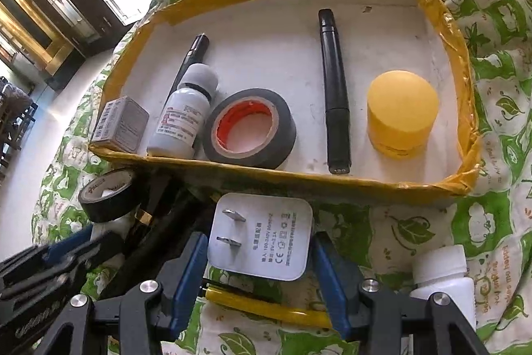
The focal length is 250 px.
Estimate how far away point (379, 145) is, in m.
0.128
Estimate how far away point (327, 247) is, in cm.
10.3
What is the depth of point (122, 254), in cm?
16.2
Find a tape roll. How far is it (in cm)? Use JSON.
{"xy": [248, 128], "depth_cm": 17.0}
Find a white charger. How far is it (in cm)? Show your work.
Location: (261, 236)
Opposite edges: (256, 277), (265, 195)
Size in the image = √((265 - 256)² + (277 - 195)²) = 82 px
Actual size ≈ 3.9 cm
Distance = focal length × actual size / size in the image = 250 × 3.9 / 82 = 11.9 cm
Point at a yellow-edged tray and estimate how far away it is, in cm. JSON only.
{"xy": [342, 183], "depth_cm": 10.1}
